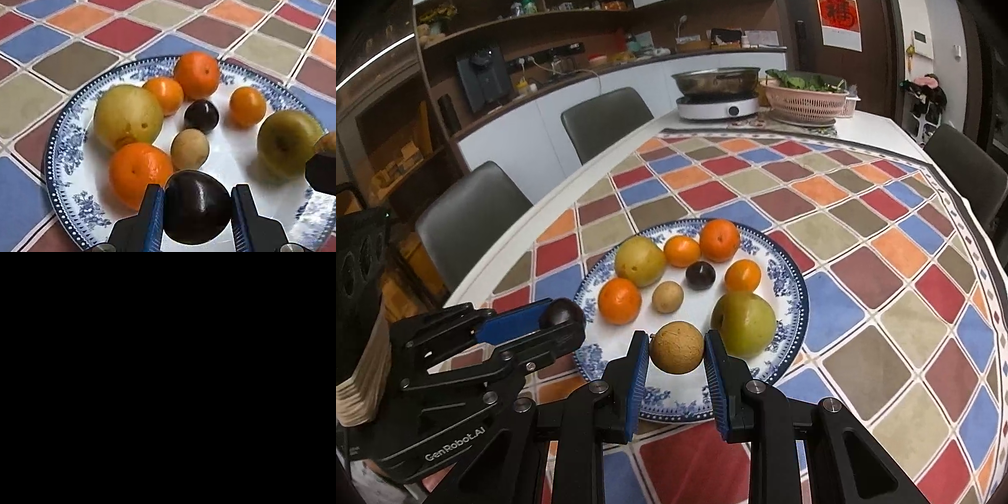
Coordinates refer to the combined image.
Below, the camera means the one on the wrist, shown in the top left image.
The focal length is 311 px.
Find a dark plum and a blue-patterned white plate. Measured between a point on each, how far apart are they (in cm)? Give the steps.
Dark plum: pixel (198, 213), depth ≈ 10.5 cm
Blue-patterned white plate: pixel (79, 176), depth ≈ 19.2 cm
Offset in the image plane ≈ 7.8 cm
Depth offset = 19.2 - 10.5 = 8.7 cm
Straight-line distance = sqrt(offset in the image plane^2 + depth offset^2) = sqrt(7.8^2 + 8.7^2) = 11.7 cm
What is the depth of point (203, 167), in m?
0.219
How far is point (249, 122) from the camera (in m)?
0.244
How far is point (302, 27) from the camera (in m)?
0.429
